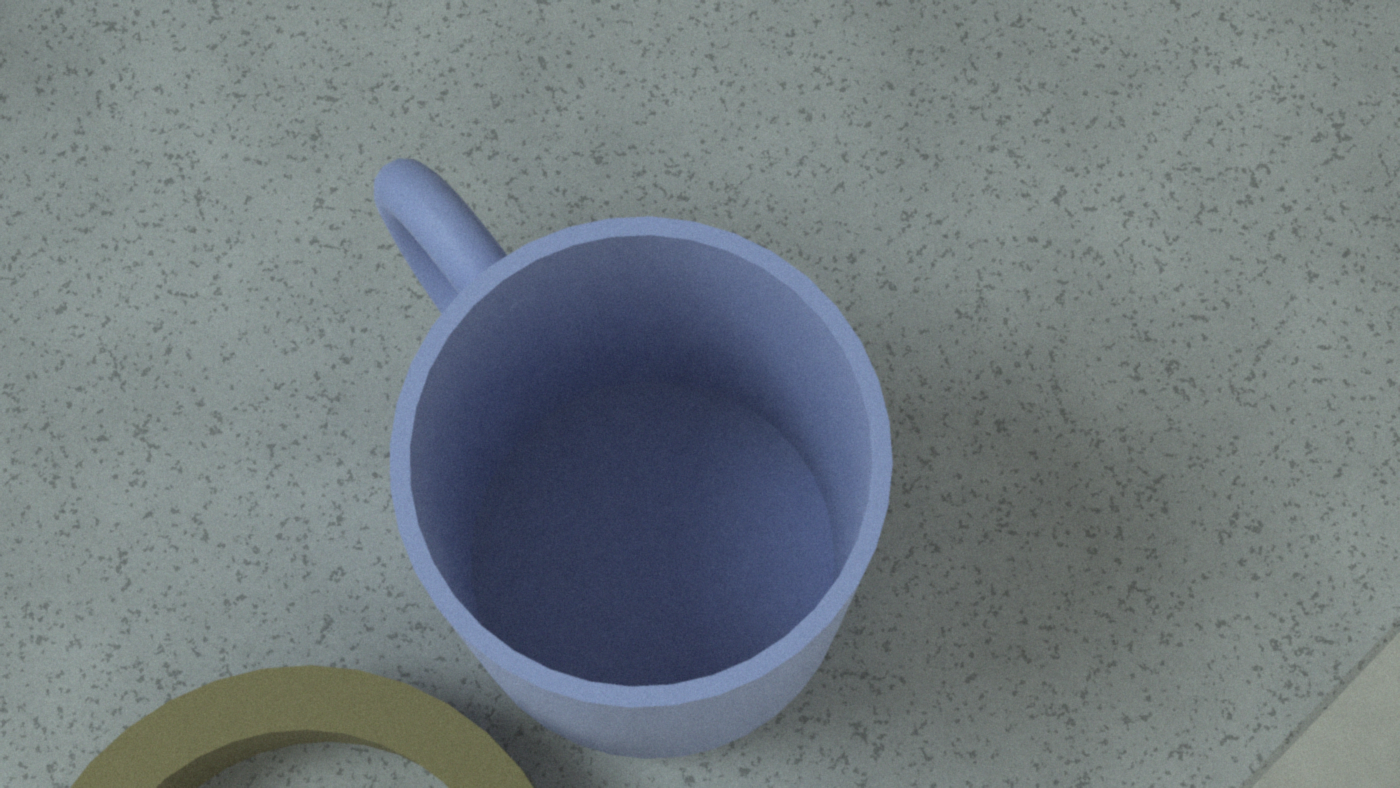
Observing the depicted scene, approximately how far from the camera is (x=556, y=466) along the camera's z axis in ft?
1.32

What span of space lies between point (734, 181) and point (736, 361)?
0.186 ft

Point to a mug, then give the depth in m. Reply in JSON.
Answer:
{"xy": [632, 467], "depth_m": 0.401}

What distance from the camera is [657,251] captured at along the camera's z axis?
328 millimetres

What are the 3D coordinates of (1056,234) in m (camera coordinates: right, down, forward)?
(0.071, -0.032, 0.418)

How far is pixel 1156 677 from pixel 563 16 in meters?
0.18

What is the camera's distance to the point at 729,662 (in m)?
0.39

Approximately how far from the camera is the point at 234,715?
0.37 m

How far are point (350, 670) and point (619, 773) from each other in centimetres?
5.5

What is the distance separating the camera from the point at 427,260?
37.6 centimetres

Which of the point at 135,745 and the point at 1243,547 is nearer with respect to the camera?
the point at 135,745

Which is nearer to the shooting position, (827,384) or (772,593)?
(827,384)

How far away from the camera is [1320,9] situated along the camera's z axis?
1.410 ft

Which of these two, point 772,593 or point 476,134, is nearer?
point 772,593

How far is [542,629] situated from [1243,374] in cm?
14.5

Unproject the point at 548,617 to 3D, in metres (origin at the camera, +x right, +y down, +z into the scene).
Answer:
(-0.029, 0.042, 0.394)

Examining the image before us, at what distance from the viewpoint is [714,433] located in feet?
1.32

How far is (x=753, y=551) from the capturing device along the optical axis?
39.7 centimetres
